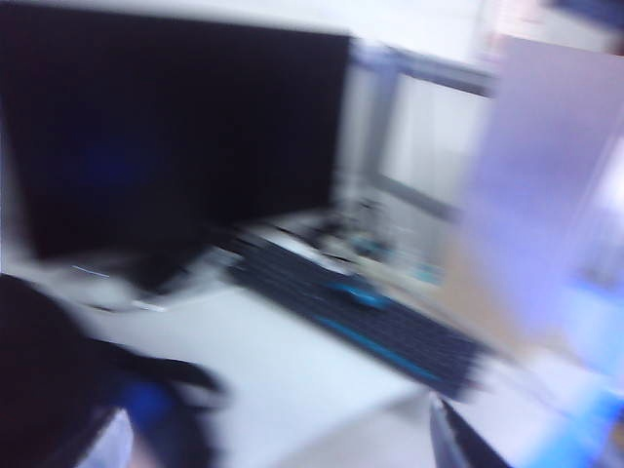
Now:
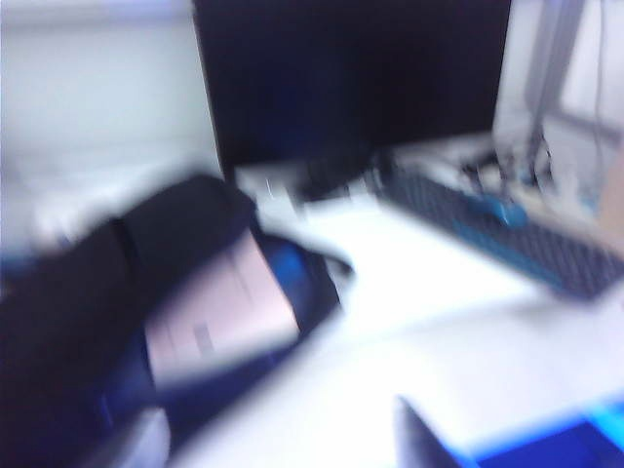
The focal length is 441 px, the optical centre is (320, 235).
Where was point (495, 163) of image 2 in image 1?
[340, 232]
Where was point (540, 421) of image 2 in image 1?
out of view
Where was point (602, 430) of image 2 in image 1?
out of view
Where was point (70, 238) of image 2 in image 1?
out of view
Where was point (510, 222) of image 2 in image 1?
[372, 307]
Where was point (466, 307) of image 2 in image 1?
[348, 416]
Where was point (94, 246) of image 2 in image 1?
out of view
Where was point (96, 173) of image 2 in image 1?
out of view
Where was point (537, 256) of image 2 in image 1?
[402, 345]
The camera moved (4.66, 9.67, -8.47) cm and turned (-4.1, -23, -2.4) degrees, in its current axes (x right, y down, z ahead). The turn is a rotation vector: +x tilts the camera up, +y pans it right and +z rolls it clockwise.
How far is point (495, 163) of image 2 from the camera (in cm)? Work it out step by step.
In image 1: (340, 232)
Lens distortion: small
With the camera's turn undone = (340, 232) rotated by (4.1, 23, 2.4) degrees = (533, 203)
Parallax in y = 203 - 163 = 40 px
Pixels from centre = 203 - 235 = -32 px
Depth = (focal length × move down - pixels from centre × move ahead) / parallax = (441 × 9.67 - (-32) × (-8.47)) / 40 = (4264.47 - 271.04) / 40 = 3993.43 / 40 = 99.8 cm
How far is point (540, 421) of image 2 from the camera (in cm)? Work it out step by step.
In image 1: out of view, so can't triangulate
Estimated depth ≈ 50.8 cm
